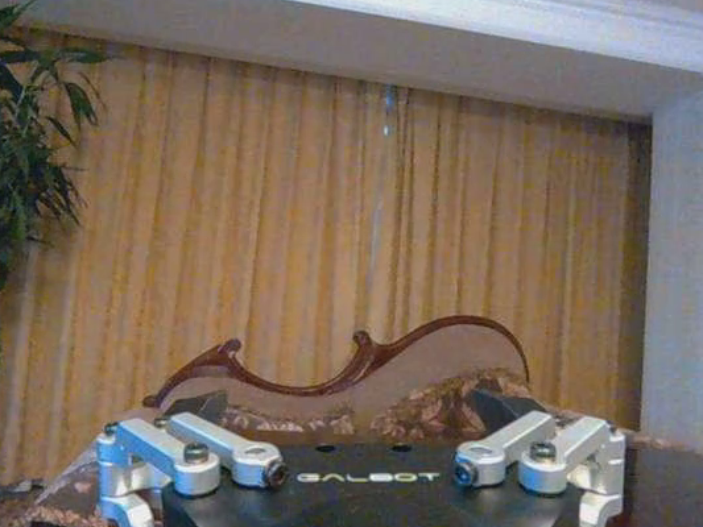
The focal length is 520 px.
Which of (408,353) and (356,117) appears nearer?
(408,353)

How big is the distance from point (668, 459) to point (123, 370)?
2.33 metres

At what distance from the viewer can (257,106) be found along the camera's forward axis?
2.78 meters

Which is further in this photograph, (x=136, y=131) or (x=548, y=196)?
(x=548, y=196)

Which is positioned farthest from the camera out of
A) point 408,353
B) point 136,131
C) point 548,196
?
point 548,196

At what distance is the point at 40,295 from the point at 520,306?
2579 millimetres

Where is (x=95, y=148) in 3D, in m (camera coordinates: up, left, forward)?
(0.590, 1.304, 2.587)

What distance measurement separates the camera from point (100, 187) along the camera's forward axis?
2578mm

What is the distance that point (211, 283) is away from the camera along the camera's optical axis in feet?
8.74

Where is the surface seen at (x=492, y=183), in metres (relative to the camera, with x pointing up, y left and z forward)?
(0.462, -0.815, 3.064)

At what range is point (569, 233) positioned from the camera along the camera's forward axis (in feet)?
10.31

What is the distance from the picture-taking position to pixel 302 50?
252.7 centimetres

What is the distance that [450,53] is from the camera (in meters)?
2.43

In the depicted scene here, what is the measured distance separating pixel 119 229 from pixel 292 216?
2.911 ft

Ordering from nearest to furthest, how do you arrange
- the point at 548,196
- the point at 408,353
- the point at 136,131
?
the point at 408,353, the point at 136,131, the point at 548,196

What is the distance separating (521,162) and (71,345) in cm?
266.5

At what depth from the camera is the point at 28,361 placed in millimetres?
2435

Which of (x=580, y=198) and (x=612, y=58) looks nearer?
(x=612, y=58)

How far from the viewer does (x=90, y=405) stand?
2.50m

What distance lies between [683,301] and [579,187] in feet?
3.10

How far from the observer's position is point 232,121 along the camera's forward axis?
274.6cm

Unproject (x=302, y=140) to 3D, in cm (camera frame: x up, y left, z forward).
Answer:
(66.7, 26.6, 281.8)

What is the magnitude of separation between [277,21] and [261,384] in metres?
1.56
